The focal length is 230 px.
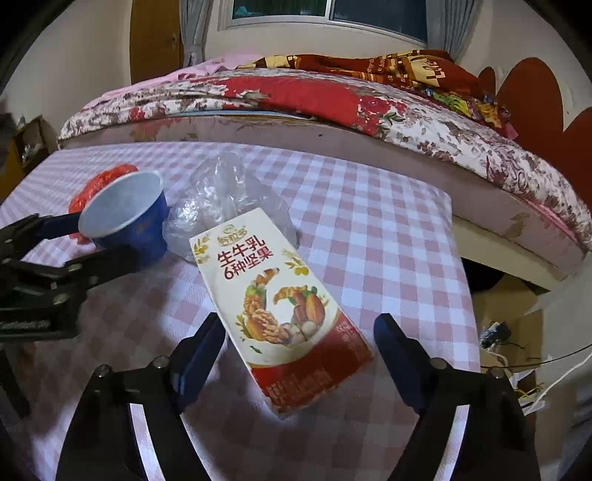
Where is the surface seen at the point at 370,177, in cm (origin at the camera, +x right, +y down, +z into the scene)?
(8.8, -9.5, 25.6)

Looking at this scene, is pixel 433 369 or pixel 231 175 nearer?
pixel 433 369

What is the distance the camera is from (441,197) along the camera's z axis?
0.272 meters

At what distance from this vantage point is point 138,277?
145 millimetres

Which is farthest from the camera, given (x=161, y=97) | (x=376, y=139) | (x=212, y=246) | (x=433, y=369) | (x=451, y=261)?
(x=161, y=97)

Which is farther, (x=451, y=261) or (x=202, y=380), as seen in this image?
(x=451, y=261)

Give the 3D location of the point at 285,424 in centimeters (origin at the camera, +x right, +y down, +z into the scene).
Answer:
(-0.6, 8.7, 9.3)

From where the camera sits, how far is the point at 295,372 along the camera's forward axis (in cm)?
8.3

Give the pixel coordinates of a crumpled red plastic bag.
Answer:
[107,181]

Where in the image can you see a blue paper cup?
(126, 218)

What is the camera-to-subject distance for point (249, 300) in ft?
0.336

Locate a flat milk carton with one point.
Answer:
[281,307]

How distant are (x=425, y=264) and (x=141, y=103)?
1.950 feet

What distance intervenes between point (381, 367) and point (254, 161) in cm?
25.6

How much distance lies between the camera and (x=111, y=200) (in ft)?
0.485

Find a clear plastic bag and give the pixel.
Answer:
[226, 200]

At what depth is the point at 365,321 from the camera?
13.5cm

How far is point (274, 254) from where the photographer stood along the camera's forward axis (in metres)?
0.116

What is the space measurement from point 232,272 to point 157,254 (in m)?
0.086

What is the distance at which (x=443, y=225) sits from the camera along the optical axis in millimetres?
207

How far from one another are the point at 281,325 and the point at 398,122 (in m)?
0.342
